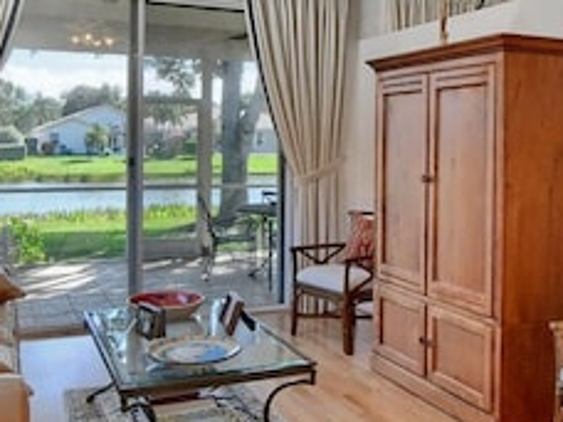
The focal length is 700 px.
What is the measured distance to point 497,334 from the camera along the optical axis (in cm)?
316

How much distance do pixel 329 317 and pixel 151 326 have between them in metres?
2.41

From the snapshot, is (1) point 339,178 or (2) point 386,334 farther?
(1) point 339,178

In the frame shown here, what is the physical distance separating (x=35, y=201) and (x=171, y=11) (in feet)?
5.49

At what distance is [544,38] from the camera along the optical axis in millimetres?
3065

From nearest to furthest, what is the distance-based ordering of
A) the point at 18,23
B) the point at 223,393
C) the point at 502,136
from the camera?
the point at 502,136, the point at 223,393, the point at 18,23

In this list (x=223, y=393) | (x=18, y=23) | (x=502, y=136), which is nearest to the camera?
(x=502, y=136)

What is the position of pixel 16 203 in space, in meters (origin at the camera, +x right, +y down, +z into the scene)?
(-1.82, -0.07, 5.01)

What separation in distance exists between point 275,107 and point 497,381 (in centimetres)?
277

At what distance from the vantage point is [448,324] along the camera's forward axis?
138 inches

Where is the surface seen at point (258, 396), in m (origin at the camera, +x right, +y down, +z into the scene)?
(-0.11, 0.94, 3.73)

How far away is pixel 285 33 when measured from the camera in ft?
17.0

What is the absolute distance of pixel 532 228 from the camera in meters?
3.16

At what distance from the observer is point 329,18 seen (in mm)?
5296

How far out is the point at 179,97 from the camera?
17.1 feet

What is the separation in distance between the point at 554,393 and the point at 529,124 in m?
1.23

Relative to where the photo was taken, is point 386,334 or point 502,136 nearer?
point 502,136

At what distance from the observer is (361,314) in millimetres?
5359

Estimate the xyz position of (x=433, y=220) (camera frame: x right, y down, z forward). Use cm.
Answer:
(78, 4, 356)

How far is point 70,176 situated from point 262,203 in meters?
1.44

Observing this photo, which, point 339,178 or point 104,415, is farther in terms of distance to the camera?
point 339,178

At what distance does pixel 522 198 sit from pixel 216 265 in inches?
113

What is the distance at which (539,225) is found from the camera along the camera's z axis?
318cm
